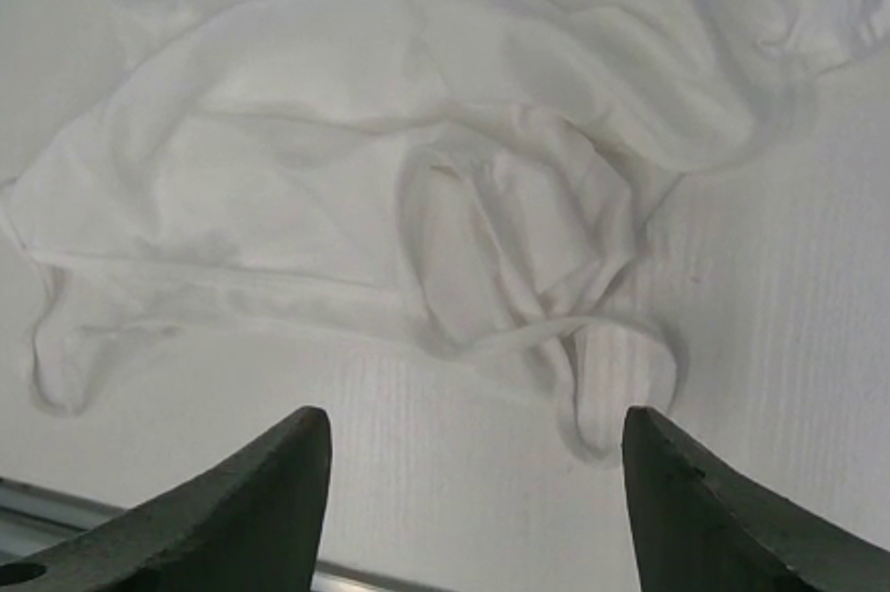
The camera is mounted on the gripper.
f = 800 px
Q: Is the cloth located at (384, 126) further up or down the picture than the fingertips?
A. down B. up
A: B. up
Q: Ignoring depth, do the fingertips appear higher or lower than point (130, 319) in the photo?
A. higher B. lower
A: B. lower
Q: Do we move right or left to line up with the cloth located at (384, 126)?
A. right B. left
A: B. left
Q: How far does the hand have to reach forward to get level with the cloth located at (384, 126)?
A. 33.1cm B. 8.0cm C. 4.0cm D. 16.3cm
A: D. 16.3cm
